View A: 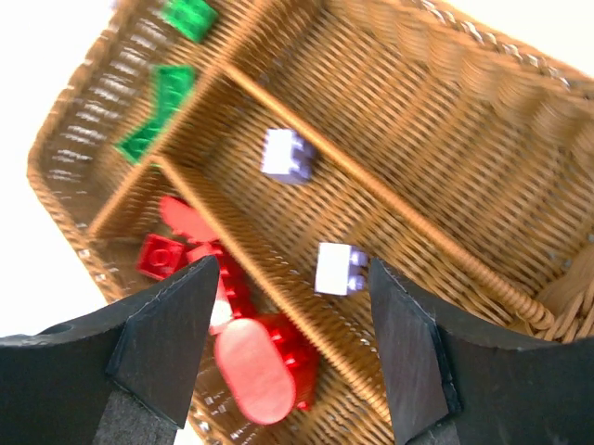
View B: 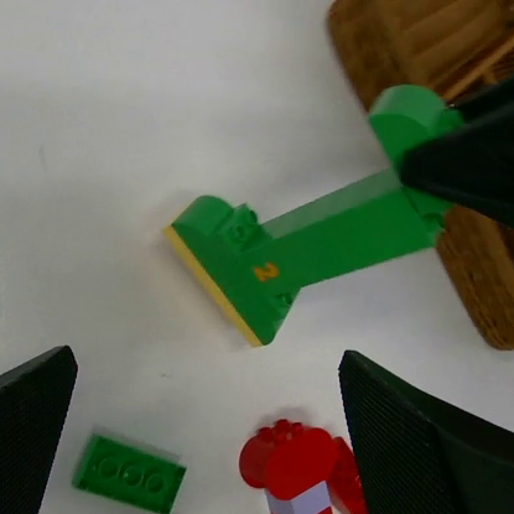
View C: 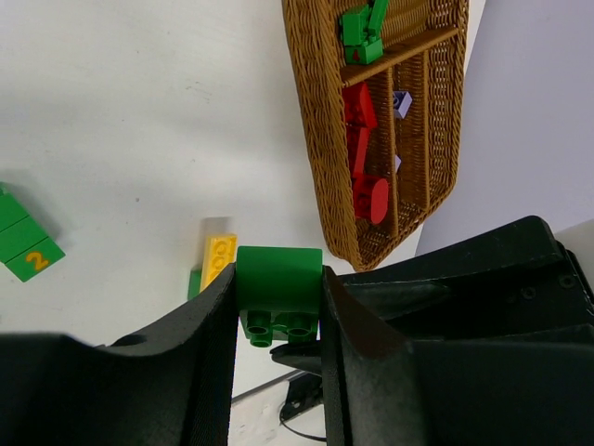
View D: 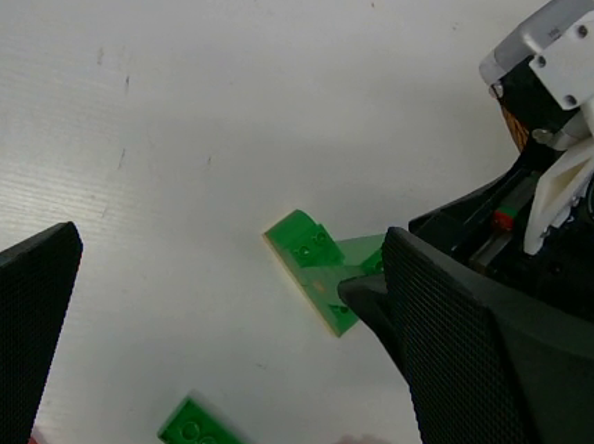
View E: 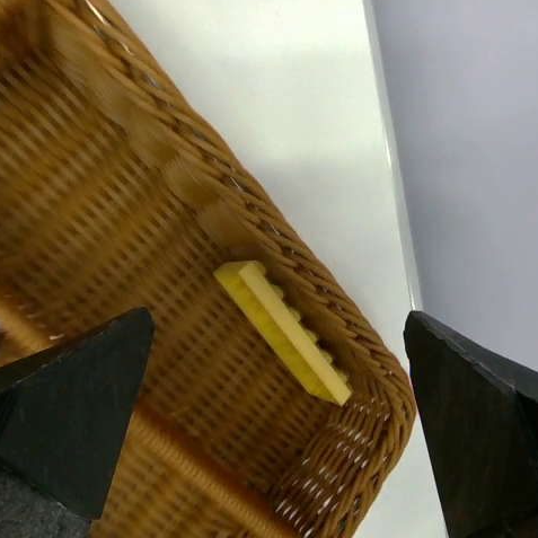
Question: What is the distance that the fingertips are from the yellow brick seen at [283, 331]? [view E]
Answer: Approx. 3.1 inches.

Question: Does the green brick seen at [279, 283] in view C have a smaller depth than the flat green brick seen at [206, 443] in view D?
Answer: Yes.

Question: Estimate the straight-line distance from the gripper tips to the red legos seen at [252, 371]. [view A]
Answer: Approx. 3.9 inches.

